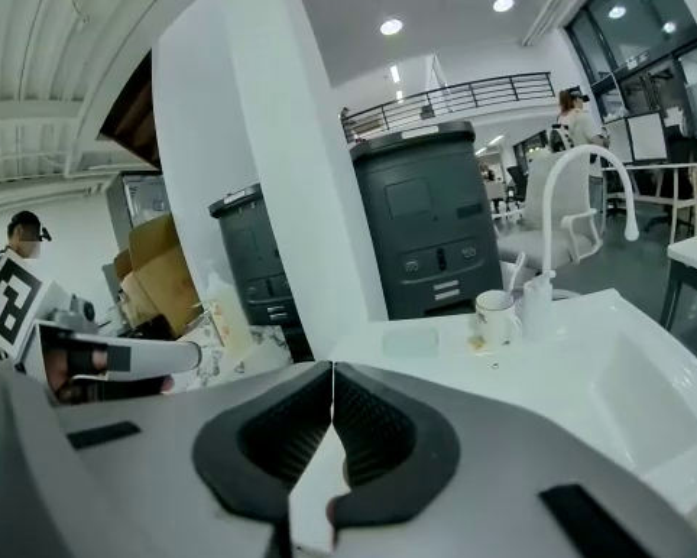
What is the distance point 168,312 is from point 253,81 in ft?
4.152

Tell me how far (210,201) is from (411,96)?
5670 mm

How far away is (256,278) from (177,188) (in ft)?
2.294

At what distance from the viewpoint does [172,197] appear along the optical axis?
96.6cm

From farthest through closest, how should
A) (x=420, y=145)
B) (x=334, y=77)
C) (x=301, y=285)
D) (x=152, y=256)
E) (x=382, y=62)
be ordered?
(x=334, y=77), (x=382, y=62), (x=152, y=256), (x=420, y=145), (x=301, y=285)

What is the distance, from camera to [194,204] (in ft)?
3.420

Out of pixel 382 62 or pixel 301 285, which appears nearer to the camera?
pixel 301 285

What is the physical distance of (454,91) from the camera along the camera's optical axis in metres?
3.931

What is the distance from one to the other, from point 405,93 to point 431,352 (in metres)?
6.308

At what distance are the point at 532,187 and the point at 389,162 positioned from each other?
107.6cm

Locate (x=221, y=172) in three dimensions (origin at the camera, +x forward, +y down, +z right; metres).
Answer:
(1.234, -0.712, -0.859)

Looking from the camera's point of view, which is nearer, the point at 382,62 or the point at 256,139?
the point at 256,139

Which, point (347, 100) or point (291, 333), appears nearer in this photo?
point (291, 333)

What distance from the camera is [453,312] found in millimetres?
851

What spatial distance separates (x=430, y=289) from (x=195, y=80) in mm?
1974

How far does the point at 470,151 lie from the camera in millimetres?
681

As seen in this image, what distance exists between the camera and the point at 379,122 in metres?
4.740

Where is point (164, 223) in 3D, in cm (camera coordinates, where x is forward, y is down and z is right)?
(97.6, -29.9, -105.0)

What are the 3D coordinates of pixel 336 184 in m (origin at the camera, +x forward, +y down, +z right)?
(0.488, -0.226, -0.028)

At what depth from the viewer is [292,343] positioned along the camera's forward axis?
1089 mm

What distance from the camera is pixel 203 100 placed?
1.035 meters

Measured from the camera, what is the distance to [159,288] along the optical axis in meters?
1.021

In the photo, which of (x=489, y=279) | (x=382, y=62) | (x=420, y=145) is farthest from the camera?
(x=382, y=62)
